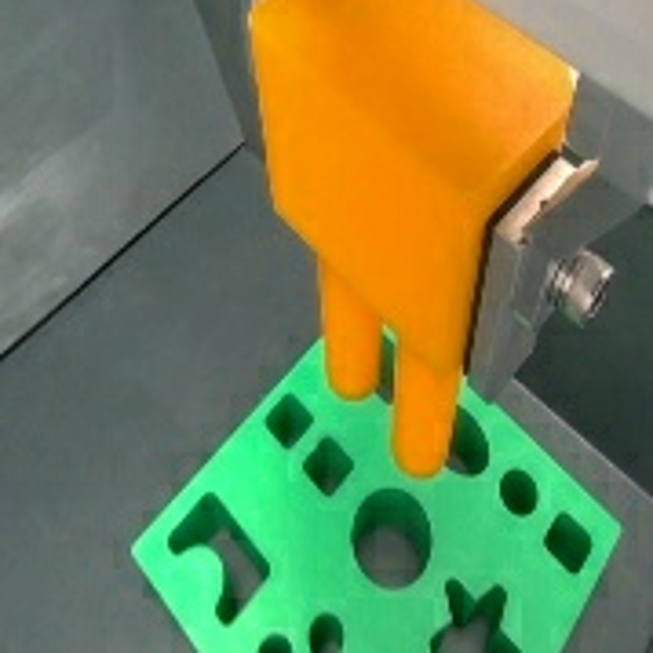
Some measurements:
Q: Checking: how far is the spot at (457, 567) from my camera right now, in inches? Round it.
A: 14 in
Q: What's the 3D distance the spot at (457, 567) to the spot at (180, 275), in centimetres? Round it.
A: 32 cm
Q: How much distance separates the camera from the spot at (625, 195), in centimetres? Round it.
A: 10 cm
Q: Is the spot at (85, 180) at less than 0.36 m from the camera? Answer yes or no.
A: no
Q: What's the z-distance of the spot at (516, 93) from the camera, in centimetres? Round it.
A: 12 cm
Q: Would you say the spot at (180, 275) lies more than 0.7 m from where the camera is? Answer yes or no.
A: no
